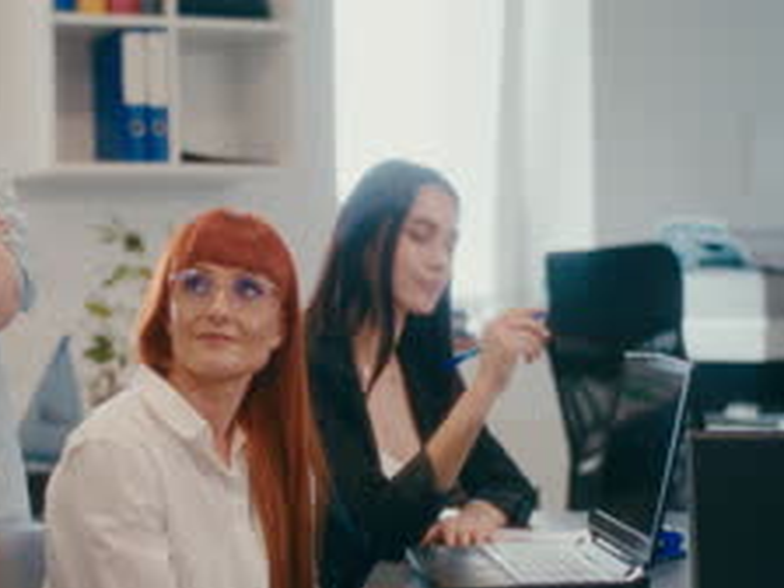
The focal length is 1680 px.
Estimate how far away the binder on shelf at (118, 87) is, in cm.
428.5
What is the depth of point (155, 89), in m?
4.289
